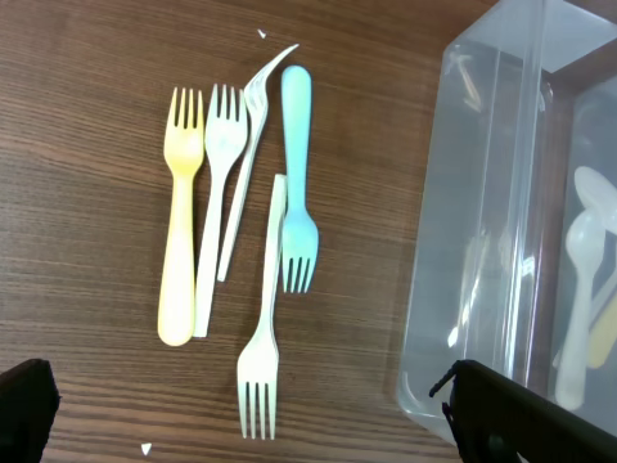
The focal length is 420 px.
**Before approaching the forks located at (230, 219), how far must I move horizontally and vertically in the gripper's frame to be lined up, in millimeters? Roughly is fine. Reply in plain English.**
In the gripper frame, pointing the fingers straight at the forks located at (230, 219) calls for a shift of 15 mm left and 40 mm down.

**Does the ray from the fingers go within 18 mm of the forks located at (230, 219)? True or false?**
false

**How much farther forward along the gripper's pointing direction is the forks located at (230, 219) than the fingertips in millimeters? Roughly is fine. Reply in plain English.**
Along the tool axis, the forks located at (230, 219) sit beyond the tool tip by 177 mm.

